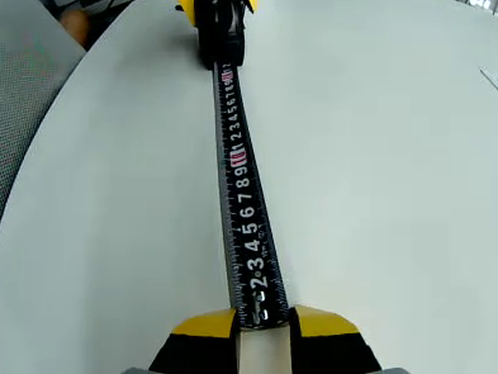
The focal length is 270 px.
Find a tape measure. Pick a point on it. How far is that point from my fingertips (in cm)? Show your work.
Where the fingertips would meet: at (265, 306), depth ≈ 12.5 cm
Tape measure: at (254, 271), depth ≈ 12.1 cm
Forward = object depth - fingertip depth = 12.1 - 12.5 = -0.4 cm
Right of the fingertips ≈ -0.5 cm
Down from the fingertips ≈ -2.0 cm
Straight-line distance = √(forward² + right² + down²) = √((-0.4)² + (-0.5)² + (-2.0)²) = 2.1 cm
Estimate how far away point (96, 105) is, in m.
0.23
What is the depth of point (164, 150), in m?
0.19
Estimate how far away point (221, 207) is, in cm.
15.1
